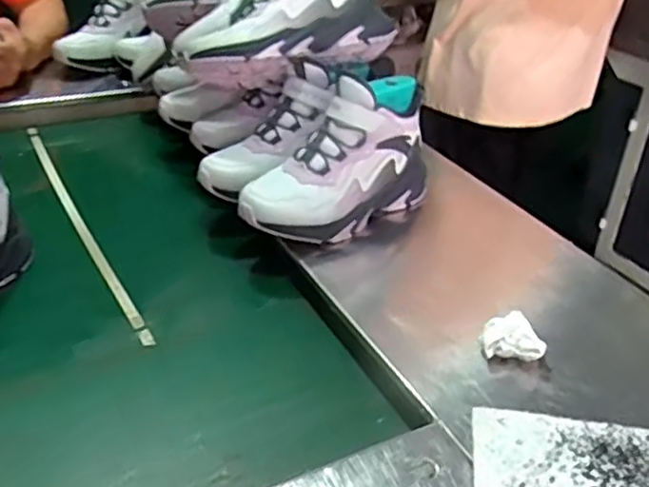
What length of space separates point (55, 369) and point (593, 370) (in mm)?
466

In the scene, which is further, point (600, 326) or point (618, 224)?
point (618, 224)

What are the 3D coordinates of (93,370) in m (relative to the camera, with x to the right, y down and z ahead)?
(-0.204, 0.112, 0.604)

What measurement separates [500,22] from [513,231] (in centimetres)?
44.2

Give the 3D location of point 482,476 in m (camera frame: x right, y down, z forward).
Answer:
(0.108, 0.159, 0.466)

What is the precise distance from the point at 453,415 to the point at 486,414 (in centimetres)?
3.2

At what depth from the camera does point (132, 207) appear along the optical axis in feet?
2.79

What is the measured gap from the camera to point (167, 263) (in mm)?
744

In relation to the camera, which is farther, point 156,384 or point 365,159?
point 365,159

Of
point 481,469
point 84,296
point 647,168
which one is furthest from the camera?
point 647,168

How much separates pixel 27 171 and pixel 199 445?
54.0cm

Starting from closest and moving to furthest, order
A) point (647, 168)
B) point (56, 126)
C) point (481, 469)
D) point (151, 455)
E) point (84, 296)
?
1. point (481, 469)
2. point (151, 455)
3. point (84, 296)
4. point (56, 126)
5. point (647, 168)

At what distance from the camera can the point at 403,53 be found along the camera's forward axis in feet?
5.35

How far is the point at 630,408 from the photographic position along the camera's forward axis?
54.7 centimetres

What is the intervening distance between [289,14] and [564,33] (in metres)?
0.55

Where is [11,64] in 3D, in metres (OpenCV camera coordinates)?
(-0.456, -0.262, 0.994)

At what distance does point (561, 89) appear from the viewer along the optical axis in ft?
3.78

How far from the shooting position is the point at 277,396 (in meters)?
0.59

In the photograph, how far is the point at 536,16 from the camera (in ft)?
3.48

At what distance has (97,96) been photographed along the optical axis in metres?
1.10

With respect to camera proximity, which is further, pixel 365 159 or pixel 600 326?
pixel 365 159

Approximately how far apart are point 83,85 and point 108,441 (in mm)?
731

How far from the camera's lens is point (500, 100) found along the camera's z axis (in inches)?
44.73
